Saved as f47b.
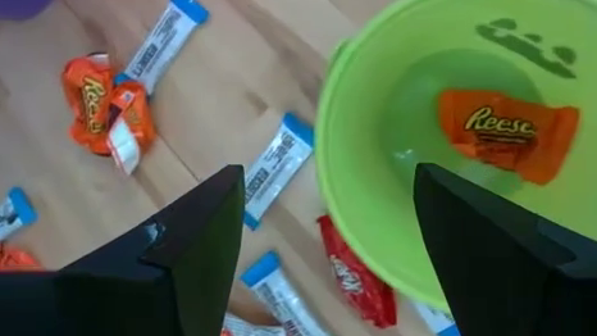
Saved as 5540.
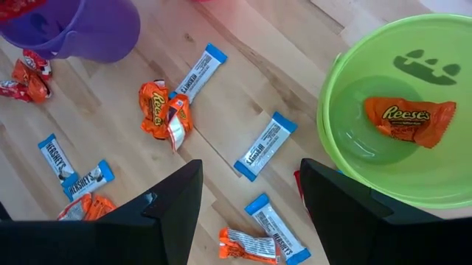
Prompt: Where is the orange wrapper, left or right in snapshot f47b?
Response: right

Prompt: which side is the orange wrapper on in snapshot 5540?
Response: right

